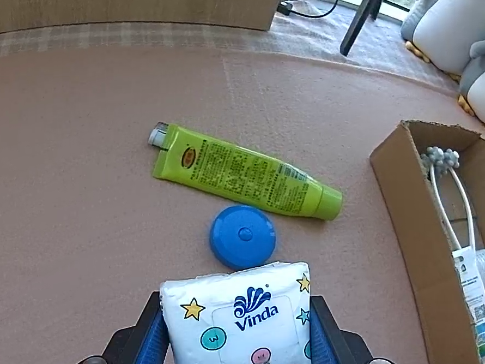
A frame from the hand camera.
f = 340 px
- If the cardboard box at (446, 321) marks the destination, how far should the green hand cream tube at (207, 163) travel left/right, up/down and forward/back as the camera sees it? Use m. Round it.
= right 0.20 / down 0.13 / back 0.03
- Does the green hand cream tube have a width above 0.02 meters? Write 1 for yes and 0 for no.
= 1
